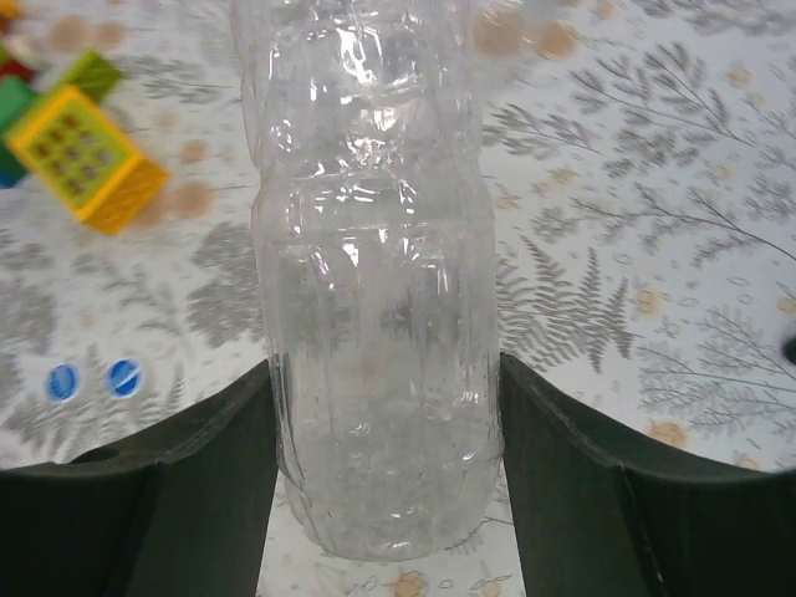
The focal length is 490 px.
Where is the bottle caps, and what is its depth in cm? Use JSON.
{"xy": [122, 377], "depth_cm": 32.7}
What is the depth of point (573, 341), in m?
0.299
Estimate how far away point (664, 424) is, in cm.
28.2
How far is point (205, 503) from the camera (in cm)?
8.2
